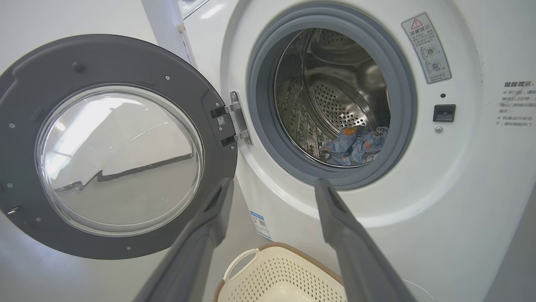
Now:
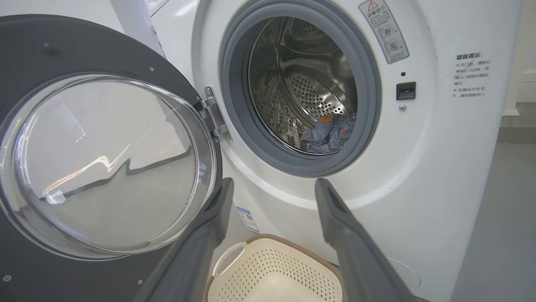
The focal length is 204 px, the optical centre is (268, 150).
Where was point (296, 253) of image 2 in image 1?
[309, 266]
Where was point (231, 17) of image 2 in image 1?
[264, 25]
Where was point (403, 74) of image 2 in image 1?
[442, 95]
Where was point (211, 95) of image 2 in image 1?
[236, 100]
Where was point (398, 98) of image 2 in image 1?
[434, 119]
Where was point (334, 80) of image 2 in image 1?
[359, 91]
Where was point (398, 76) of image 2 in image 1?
[437, 98]
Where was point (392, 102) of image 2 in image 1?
[428, 122]
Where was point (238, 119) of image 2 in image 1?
[261, 125]
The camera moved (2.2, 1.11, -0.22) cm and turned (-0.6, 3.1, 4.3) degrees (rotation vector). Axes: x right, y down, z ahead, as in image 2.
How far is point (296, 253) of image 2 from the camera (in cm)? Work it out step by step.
Match in image 1: (309, 266)
Lens distortion: small
With the camera's turn undone = (309, 266) rotated by (0.6, -3.1, -4.3) degrees = (306, 259)
Disparity in x = 306 − 296 = 10 px
Pixels from centre = 306 − 268 = 38 px
Depth = (focal length × move right − pixels from centre × move ahead) ÷ disparity = (204 × 2.2 − 38 × (-0.22)) ÷ 10 = (448.8 − (-8.36)) ÷ 10 = 457.16 ÷ 10 = 45.7 cm
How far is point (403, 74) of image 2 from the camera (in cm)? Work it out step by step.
Match in image 1: (442, 95)
Lens distortion: too large to triangulate
Depth by eye ≈ 24.1 cm
